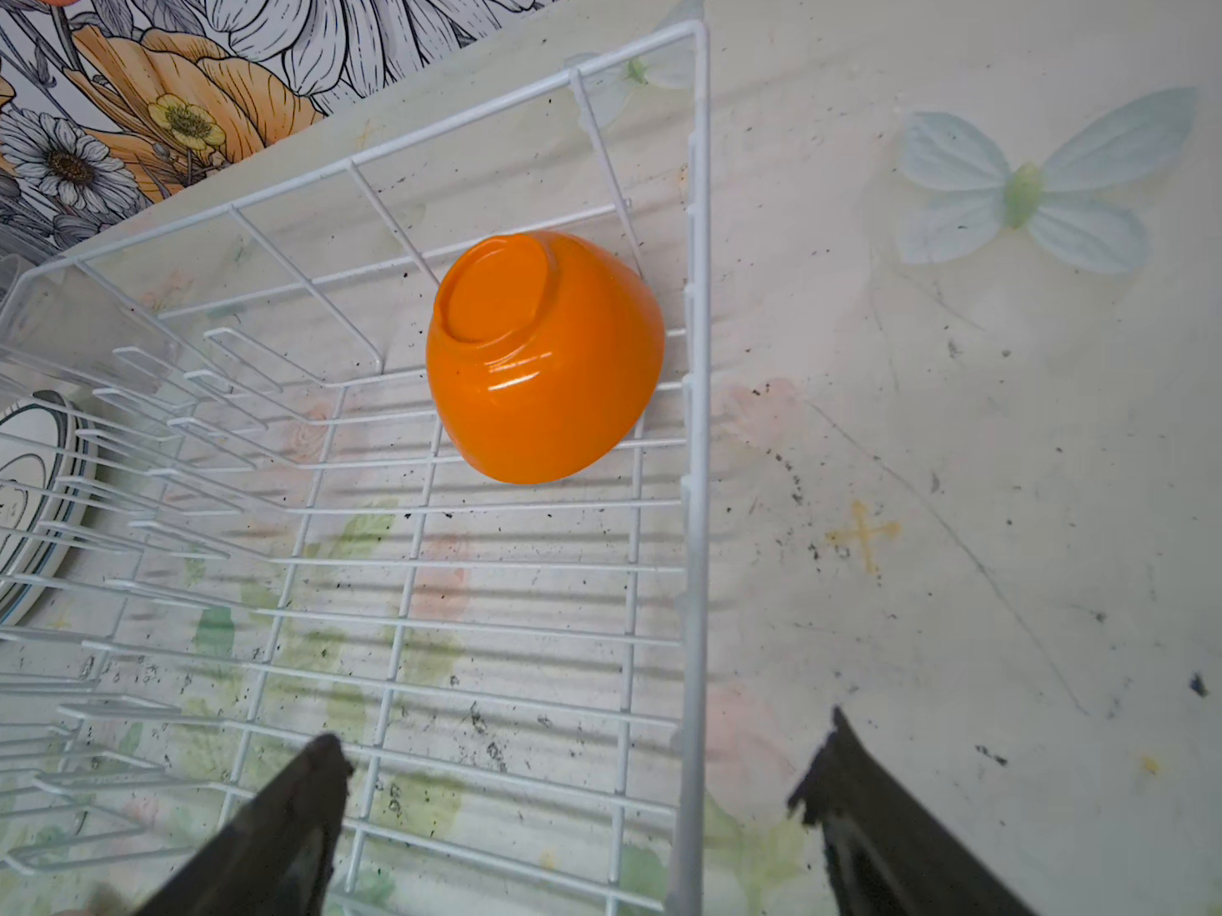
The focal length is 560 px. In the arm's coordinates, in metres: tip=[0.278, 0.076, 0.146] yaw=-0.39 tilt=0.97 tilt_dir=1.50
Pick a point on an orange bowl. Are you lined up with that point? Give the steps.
Orange bowl: at (547, 334)
Going straight down, the gripper lands at: (726, 740)
Offset right in the picture ~ -0.040 m
Offset up in the picture ~ 0.134 m
Picture right, in the arm's axes = (cos(yaw), sin(yaw)) = (cos(-0.39), sin(-0.39)) = (0.925, -0.380)
Picture up, in the arm's axes = (-sin(yaw), cos(yaw)) = (0.380, 0.925)
Move = offset right * picture right + offset up * picture up = -0.040 * (0.925, -0.380) + 0.134 * (0.380, 0.925) = (0.014, 0.139) m
Target = tip + move = (0.278, 0.076) + (0.014, 0.139) = (0.292, 0.215) m
Distance to move = sqrt(0.014**2 + 0.139**2) = 0.140 m
Lined up (within 0.02 m)? 0.140 >= 0.02, so no
